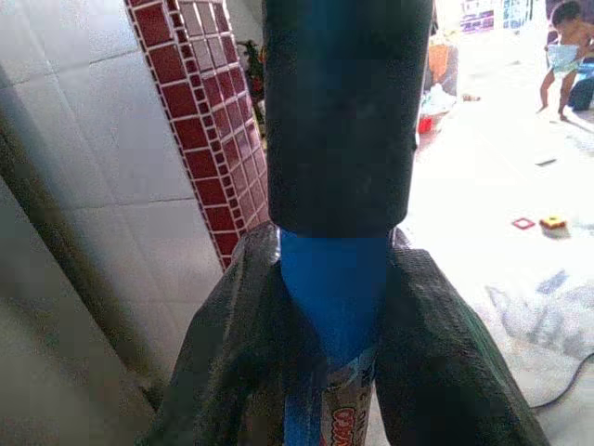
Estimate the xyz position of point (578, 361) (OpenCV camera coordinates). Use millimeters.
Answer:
(726, 370, 974)

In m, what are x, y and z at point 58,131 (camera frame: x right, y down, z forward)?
(-0.424, -0.154, 0.663)

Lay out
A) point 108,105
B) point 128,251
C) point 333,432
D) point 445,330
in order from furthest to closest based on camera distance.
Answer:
point 128,251 > point 108,105 > point 333,432 > point 445,330

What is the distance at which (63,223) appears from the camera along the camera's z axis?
78.3 cm

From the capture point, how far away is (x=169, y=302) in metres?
0.803

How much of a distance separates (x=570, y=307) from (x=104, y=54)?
1334 millimetres

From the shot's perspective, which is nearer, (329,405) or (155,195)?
(329,405)

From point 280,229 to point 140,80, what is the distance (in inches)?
22.84

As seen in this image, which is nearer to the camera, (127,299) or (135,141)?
(135,141)

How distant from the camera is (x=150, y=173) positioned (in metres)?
0.641

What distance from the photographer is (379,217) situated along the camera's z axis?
6.1 centimetres

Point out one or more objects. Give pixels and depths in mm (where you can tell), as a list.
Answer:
- blue handle (334, 297): 65 mm
- person (564, 46)

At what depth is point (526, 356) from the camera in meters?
1.022

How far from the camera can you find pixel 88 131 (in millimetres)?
642

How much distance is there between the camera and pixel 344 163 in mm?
57

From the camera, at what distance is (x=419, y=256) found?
0.073 meters

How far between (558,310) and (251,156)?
104.2cm

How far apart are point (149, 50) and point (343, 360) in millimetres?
562
